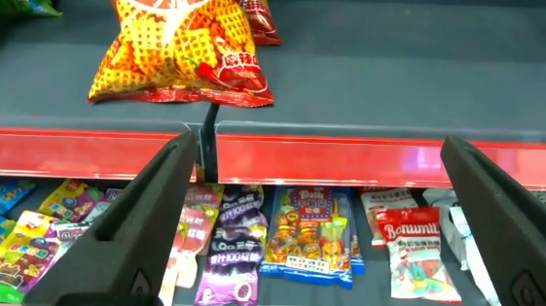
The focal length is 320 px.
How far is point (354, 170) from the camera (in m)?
0.220
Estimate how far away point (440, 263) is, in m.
0.495
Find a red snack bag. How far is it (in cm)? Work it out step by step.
Pixel: (409, 224)
Endpoints: (409, 208), (426, 299)
Size in pixels = sqrt((426 - 409)^2 + (299 - 208)^2) = 93 px
Physical size: about 14.1 cm
Distance = focal length * physical size / size in pixels = 320 * 14.1 / 93 = 48.5 cm
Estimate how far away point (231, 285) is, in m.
0.467
